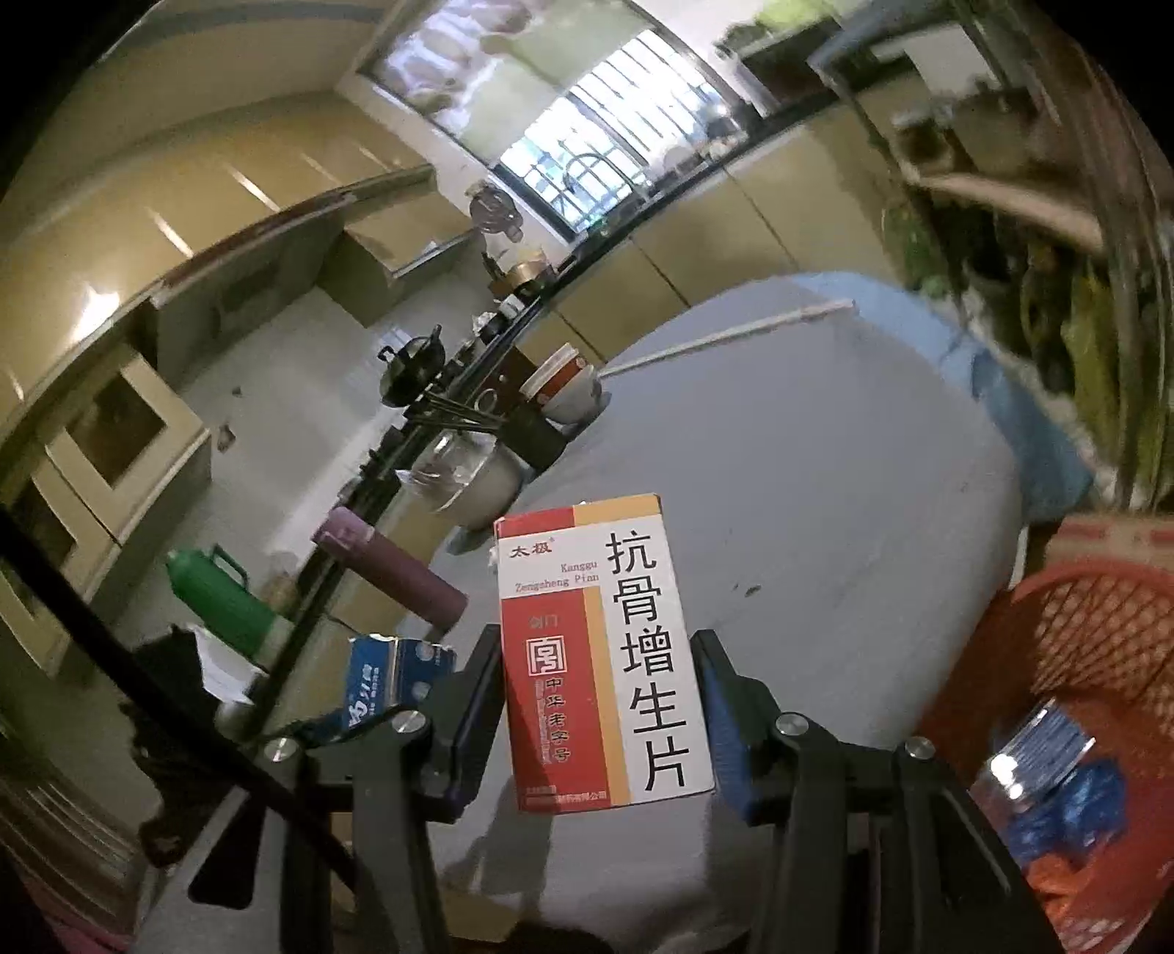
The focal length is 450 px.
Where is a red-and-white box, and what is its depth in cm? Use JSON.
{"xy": [601, 680], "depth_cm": 10.1}
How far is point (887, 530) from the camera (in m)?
0.22
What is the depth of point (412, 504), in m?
0.94
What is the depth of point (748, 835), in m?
0.17
